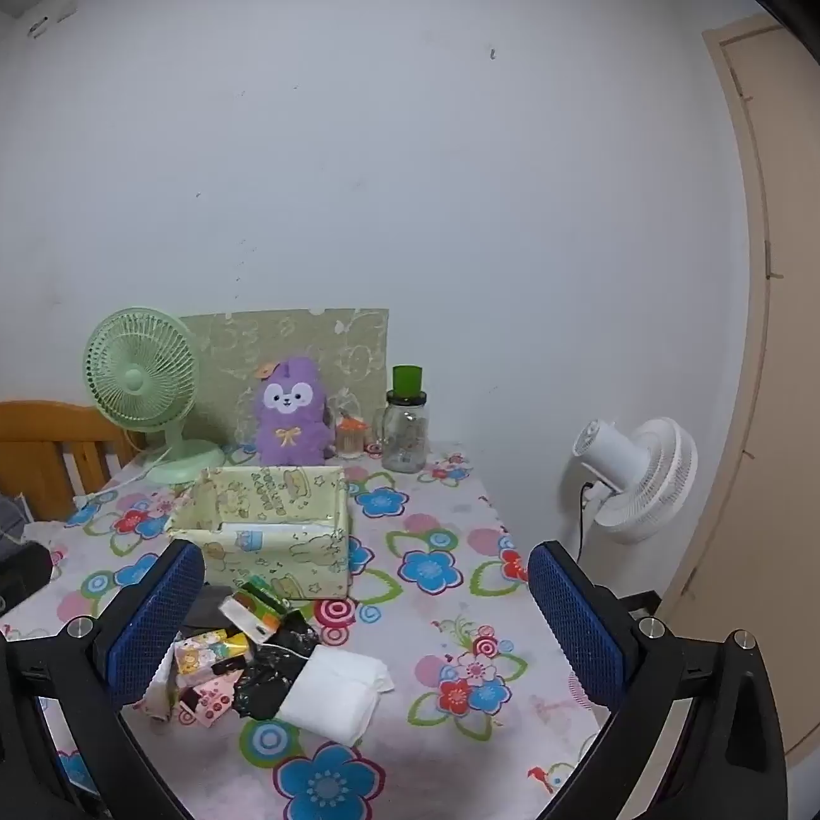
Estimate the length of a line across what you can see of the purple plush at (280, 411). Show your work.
Actual size ≈ 13.1 cm
Endpoints: (255, 413), (324, 410)
Size in the image = √((324 - 255)² + (413 - 410)²) = 69 px
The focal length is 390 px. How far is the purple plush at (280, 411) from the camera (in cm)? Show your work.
Distance from the camera = focal length × actual size / size in the image = 390 × 13.1 / 69 = 74.0 cm
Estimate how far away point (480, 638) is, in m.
0.353
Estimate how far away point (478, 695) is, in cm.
28.7
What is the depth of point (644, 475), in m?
0.639
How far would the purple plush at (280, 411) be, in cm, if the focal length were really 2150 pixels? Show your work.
Distance from the camera = focal length × actual size / size in the image = 2150 × 13.1 / 69 = 408.2 cm
